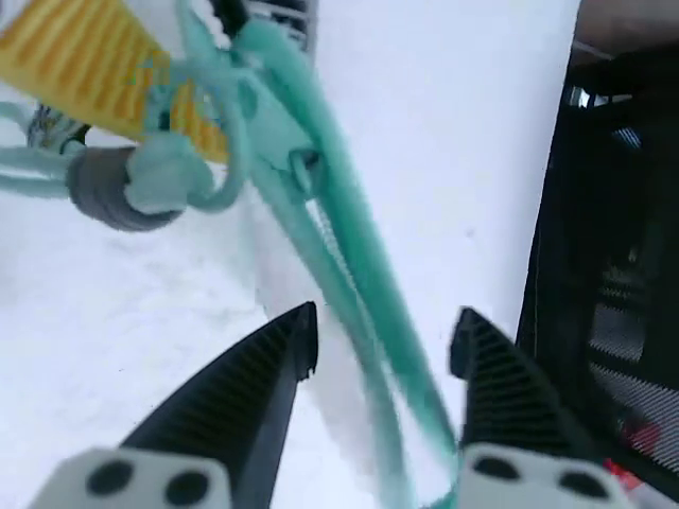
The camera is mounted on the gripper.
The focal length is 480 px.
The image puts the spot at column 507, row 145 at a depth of 0.449 m.
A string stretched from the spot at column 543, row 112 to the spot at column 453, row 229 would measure 0.162 m.
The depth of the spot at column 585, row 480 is 0.073 m.
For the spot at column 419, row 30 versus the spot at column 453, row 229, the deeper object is the spot at column 453, row 229.
